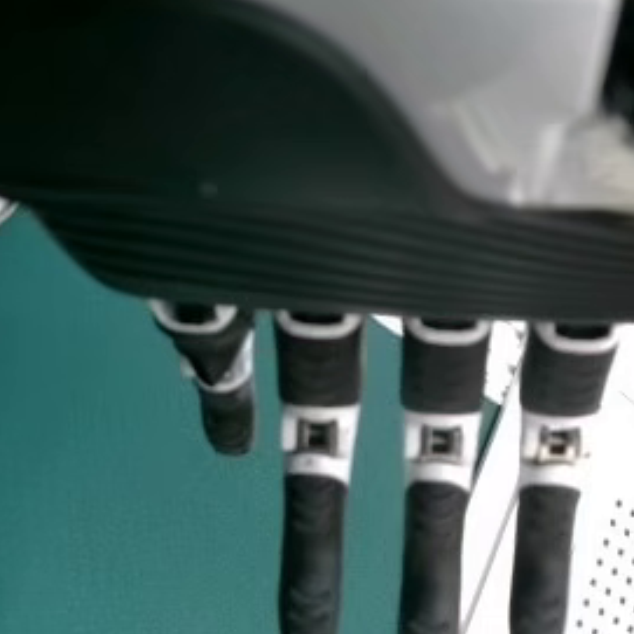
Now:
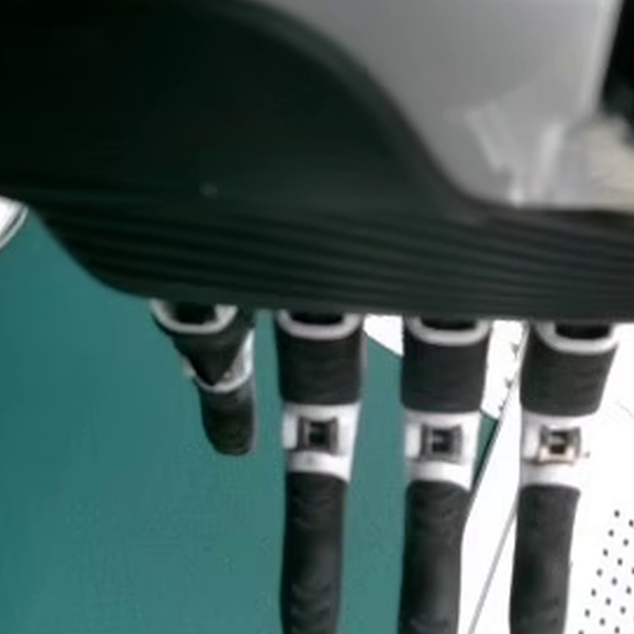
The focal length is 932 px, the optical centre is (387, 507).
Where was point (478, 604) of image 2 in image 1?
[475, 591]
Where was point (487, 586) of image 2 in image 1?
[487, 570]
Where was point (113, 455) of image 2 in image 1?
[110, 432]
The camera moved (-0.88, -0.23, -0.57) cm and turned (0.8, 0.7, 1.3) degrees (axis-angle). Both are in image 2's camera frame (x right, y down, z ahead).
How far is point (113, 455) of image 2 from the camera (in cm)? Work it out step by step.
In image 1: (110, 432)
Lens distortion: too large to triangulate
Estimated depth ≈ 58.6 cm
